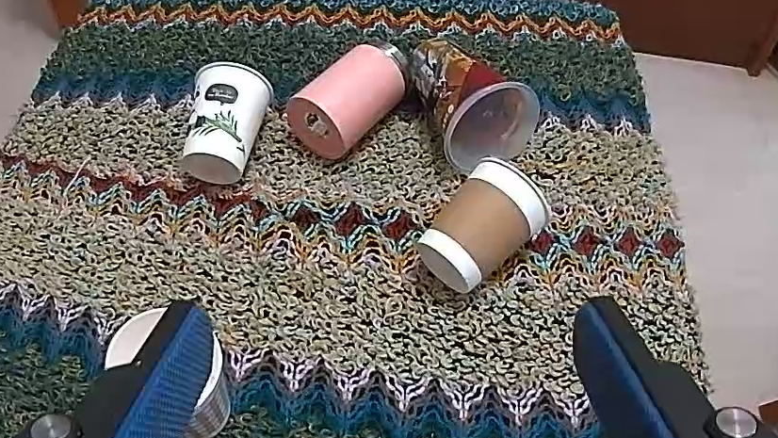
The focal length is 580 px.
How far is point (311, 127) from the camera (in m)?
0.50
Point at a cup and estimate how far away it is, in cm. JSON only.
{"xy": [498, 208], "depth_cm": 40.7}
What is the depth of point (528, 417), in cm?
37.0
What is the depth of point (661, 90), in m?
1.52
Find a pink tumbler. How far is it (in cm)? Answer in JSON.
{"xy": [331, 114], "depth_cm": 46.5}
